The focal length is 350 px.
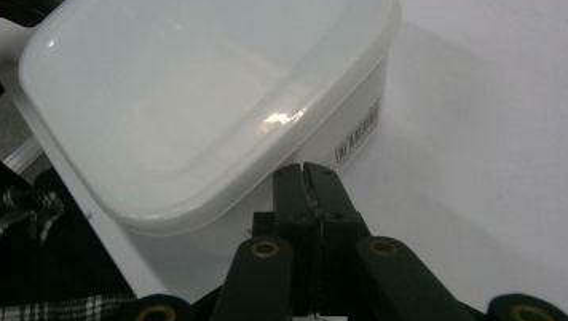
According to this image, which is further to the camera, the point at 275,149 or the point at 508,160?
the point at 508,160

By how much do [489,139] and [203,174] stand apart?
0.392ft

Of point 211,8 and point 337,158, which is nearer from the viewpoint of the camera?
point 211,8

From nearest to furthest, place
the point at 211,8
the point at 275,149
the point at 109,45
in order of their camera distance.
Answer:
1. the point at 275,149
2. the point at 211,8
3. the point at 109,45

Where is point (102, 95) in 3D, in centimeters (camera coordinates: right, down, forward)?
(-6.5, -2.4, 12.3)

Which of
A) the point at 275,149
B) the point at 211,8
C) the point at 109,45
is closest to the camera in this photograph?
the point at 275,149

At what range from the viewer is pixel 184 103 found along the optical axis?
9.6cm

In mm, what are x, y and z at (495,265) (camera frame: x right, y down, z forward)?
(77, 38, 127)

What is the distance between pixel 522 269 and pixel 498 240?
0.012m

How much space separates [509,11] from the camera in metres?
0.172

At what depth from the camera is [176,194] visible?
10.2 centimetres

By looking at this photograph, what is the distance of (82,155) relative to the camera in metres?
0.114

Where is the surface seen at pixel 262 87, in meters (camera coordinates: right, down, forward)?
(-0.006, -0.019, 0.093)

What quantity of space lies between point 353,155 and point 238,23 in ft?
0.254

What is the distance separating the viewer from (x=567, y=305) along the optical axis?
0.385 feet

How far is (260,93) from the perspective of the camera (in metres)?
0.092

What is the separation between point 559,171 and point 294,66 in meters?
0.116

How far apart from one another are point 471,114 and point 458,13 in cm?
5.9

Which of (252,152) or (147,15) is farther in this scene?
(147,15)

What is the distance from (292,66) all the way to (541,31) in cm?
14.0

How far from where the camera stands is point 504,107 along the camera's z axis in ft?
0.499

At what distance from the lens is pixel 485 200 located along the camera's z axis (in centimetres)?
13.8

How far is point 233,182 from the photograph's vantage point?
93 mm
